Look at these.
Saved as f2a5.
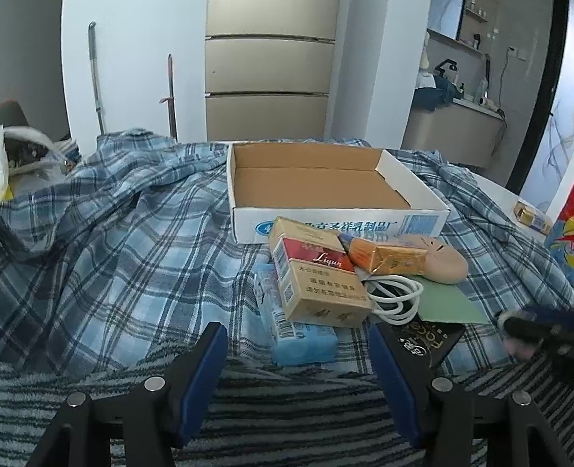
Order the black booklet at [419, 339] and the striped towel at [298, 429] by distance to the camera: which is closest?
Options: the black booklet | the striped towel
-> the striped towel
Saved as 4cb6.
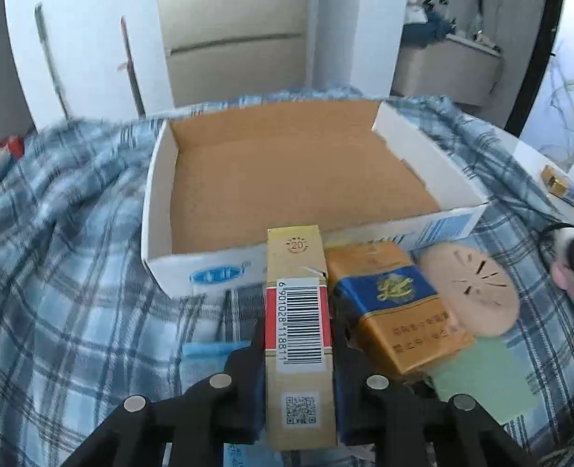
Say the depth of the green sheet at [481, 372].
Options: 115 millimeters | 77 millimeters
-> 115 millimeters
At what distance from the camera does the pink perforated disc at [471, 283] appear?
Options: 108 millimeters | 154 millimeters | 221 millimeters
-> 154 millimeters
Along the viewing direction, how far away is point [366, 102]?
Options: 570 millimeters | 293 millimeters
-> 293 millimeters
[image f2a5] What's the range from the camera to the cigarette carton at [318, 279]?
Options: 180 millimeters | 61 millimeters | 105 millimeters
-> 180 millimeters
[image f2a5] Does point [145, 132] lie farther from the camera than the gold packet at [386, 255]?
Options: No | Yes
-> Yes
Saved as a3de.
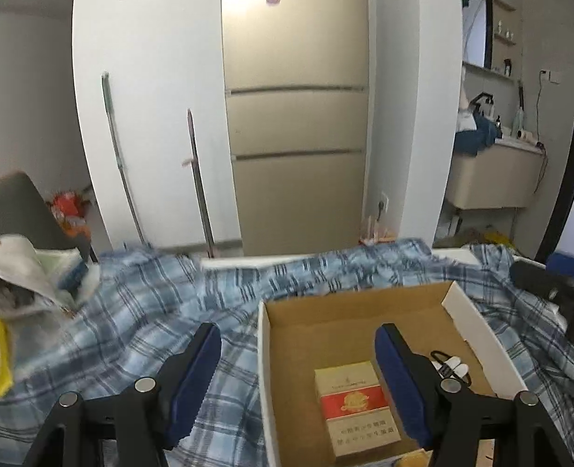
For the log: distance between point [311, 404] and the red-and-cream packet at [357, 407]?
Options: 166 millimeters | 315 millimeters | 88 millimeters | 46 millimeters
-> 46 millimeters
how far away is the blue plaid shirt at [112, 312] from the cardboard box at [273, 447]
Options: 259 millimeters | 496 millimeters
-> 259 millimeters
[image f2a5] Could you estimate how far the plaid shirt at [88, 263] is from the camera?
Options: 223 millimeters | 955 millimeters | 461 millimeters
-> 223 millimeters
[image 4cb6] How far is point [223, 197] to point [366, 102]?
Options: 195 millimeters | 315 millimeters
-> 195 millimeters
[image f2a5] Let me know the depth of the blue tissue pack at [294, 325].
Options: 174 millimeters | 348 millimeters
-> 174 millimeters
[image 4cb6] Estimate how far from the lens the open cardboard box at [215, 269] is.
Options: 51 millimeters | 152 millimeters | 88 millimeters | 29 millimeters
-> 152 millimeters
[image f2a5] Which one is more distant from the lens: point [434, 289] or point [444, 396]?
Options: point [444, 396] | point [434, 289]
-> point [434, 289]
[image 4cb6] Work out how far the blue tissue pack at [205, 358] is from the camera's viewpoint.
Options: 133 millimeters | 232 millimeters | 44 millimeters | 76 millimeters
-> 133 millimeters
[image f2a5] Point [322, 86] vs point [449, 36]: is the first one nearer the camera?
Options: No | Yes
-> Yes
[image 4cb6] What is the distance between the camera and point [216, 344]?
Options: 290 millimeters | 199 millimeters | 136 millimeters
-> 136 millimeters
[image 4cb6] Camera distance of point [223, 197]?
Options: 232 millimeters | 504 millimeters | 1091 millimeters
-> 232 millimeters
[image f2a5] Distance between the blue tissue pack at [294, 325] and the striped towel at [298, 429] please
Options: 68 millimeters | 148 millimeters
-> 68 millimeters
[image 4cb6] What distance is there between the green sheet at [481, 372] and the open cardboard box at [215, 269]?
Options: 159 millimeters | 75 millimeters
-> 159 millimeters
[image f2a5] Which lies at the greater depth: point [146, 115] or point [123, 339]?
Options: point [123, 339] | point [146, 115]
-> point [146, 115]
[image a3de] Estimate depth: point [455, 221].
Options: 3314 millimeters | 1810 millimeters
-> 1810 millimeters
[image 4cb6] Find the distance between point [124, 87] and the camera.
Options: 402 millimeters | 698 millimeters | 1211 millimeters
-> 1211 millimeters
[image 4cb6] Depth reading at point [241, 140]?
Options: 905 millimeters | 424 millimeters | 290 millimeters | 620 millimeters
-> 290 millimeters
